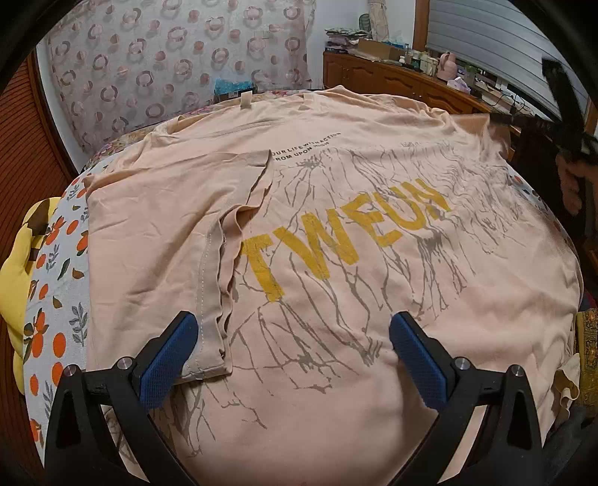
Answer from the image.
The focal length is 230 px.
The headboard near (x=179, y=67) sits 47.6 inches from the camera.
The point at (x=180, y=243) sits 5.6 inches from the camera.
The point at (x=372, y=355) sits 3.8 inches from the camera.
The point at (x=159, y=375) sits 2.5 inches from the camera.
The point at (x=111, y=353) sits 3.7 inches from the camera.
The point at (x=206, y=91) sits 58.2 inches from the camera.
Of the point at (x=396, y=323) and the point at (x=409, y=289), the more distant from the viewpoint is the point at (x=409, y=289).
